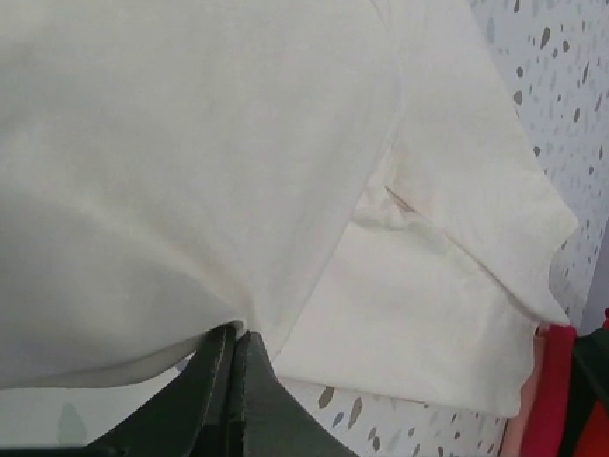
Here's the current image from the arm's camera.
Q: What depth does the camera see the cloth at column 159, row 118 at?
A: 19 centimetres.
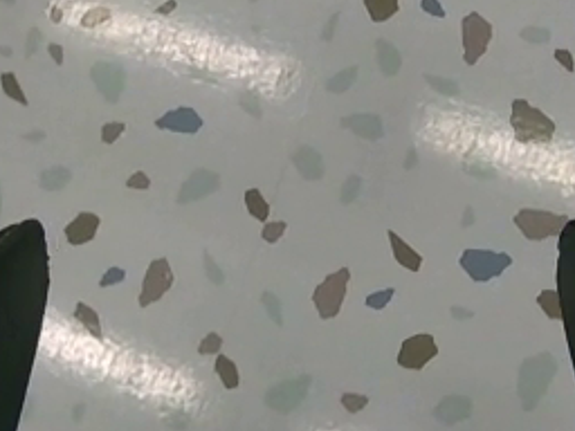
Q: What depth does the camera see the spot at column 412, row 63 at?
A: 35 centimetres.
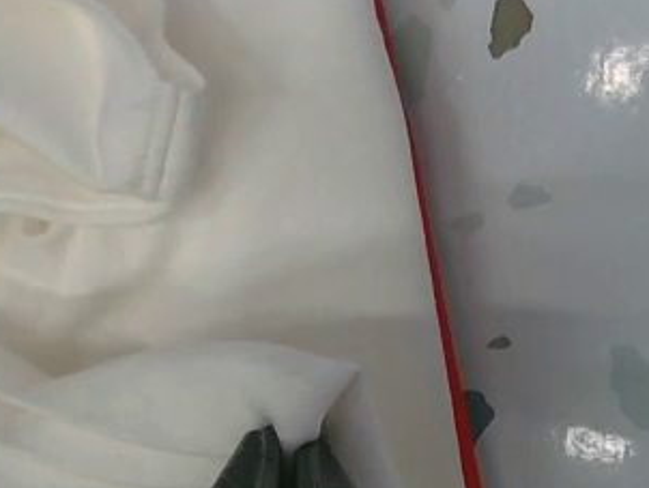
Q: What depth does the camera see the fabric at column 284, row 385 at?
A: 14 centimetres.
